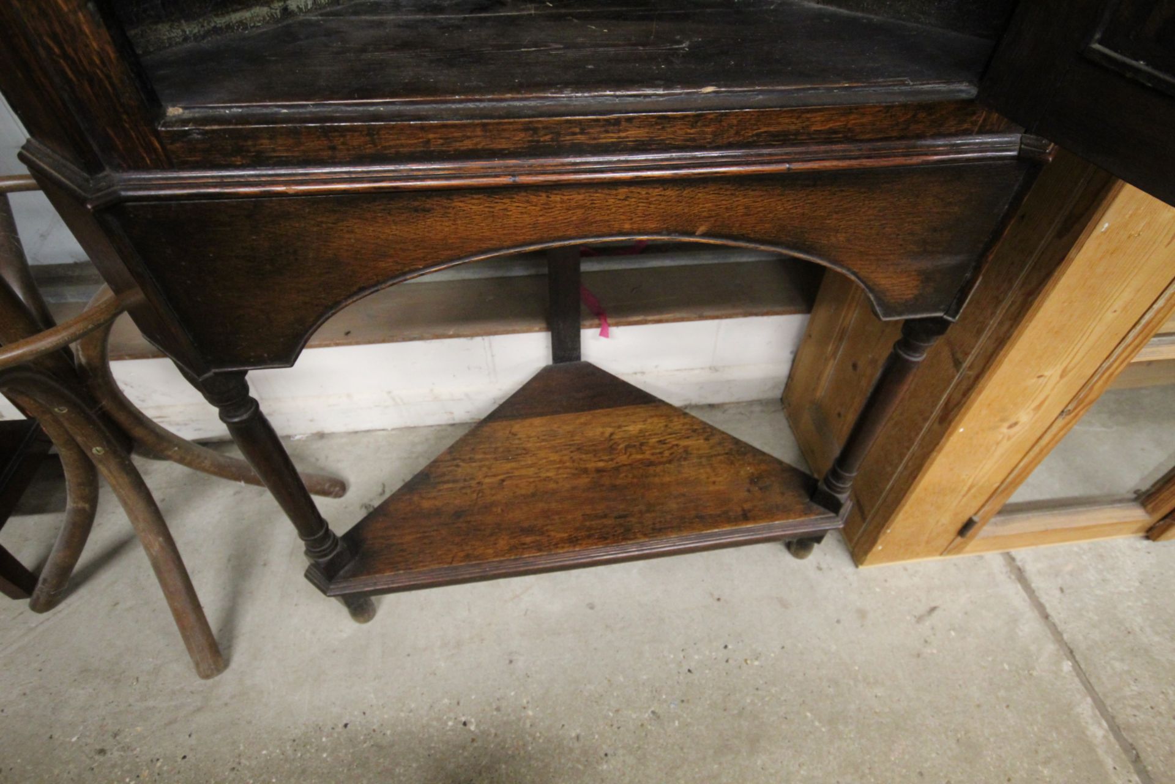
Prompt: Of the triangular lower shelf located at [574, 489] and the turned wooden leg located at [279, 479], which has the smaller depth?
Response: The turned wooden leg, I think.

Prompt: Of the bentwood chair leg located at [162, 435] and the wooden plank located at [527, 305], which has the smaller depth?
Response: The bentwood chair leg, I think.

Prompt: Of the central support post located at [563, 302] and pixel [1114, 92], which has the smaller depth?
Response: Pixel [1114, 92], I think.

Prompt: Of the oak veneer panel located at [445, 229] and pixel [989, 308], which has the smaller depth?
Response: The oak veneer panel located at [445, 229], I think.

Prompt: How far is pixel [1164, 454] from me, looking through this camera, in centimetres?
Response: It's roughly 103.4 cm from the lens.

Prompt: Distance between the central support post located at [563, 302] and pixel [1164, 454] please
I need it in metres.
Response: Roughly 0.845 m in a straight line.

